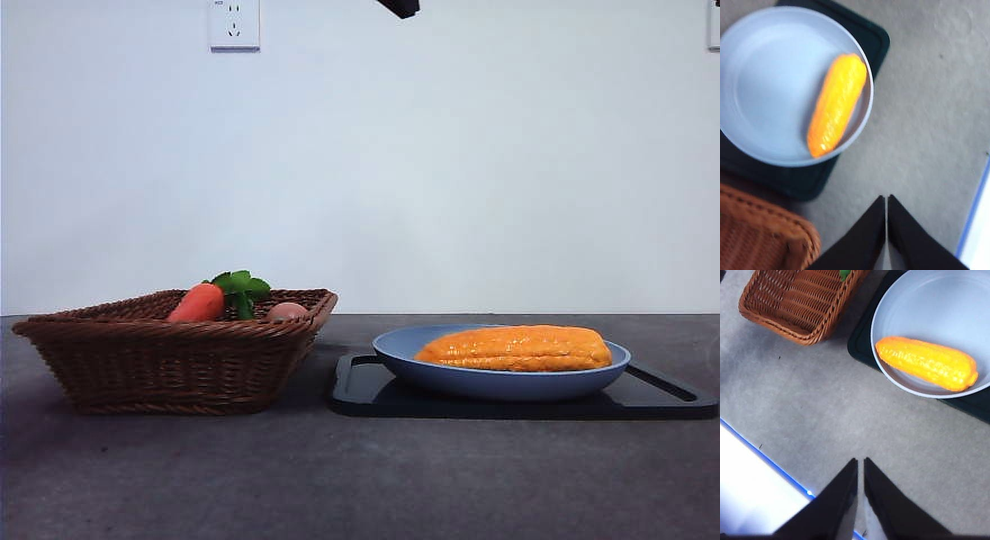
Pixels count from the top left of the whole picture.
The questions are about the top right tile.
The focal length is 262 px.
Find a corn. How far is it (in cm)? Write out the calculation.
Pixel: (837, 103)
Edge pixels: (814, 156), (855, 54)
Apparent size = √((855 − 814)² + (156 − 54)²) = 110 px
Real size ≈ 14.6 cm
Distance = focal length × real size / apparent size = 262 × 14.6 / 110 = 34.8 cm
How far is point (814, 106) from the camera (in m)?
0.366
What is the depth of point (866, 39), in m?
0.392
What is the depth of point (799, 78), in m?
0.369
